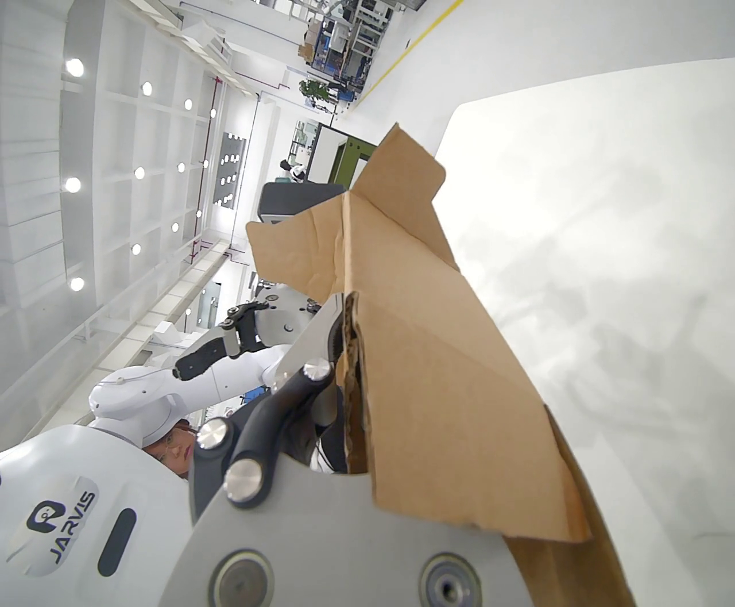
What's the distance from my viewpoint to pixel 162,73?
Roughly 4.856 metres

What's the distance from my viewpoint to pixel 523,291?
Roughly 0.324 metres

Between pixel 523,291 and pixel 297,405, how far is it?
Roughly 0.330 metres

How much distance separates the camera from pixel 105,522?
Roughly 0.262 metres

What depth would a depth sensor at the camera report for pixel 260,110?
Roughly 6.454 metres

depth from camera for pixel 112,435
Roughly 0.361 metres

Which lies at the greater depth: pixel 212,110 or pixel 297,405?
Pixel 212,110

